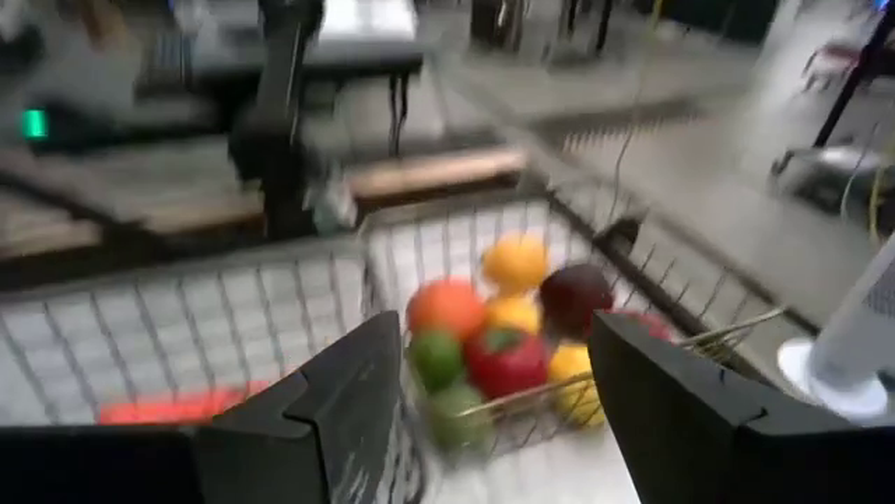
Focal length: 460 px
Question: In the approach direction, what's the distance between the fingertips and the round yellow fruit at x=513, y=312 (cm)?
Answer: 28.5 centimeters

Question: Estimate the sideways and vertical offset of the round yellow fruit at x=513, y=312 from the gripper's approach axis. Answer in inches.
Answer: right 1.8 inches and down 5.7 inches

